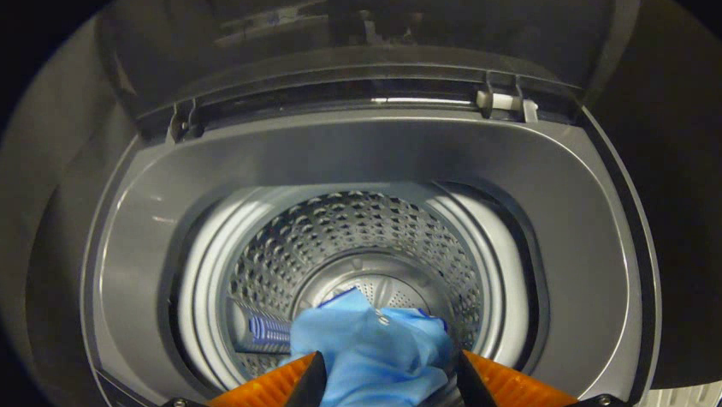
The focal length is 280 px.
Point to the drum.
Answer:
[356, 266]

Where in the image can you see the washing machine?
[570,249]

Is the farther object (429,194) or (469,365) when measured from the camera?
(429,194)

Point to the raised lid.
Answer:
(373, 18)

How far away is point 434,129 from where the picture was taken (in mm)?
160

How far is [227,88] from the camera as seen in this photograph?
166 millimetres

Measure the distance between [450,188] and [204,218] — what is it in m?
0.213

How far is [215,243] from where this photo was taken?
0.223 metres

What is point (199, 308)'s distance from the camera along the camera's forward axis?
0.627 feet

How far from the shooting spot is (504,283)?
0.568 ft

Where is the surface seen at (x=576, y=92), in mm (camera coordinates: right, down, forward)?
(141, -97, 136)

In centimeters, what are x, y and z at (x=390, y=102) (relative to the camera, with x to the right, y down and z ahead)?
(1.7, -7.6, 17.0)

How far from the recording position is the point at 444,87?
0.521 feet

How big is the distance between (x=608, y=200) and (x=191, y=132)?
0.931 ft

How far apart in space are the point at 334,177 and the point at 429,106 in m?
0.090

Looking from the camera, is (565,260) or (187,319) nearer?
(565,260)

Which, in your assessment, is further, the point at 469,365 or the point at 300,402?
the point at 469,365

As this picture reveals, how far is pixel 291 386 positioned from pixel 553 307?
16.9 centimetres

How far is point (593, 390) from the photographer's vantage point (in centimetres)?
7.4

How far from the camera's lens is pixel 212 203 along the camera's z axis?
0.234m

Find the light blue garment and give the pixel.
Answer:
[364, 378]
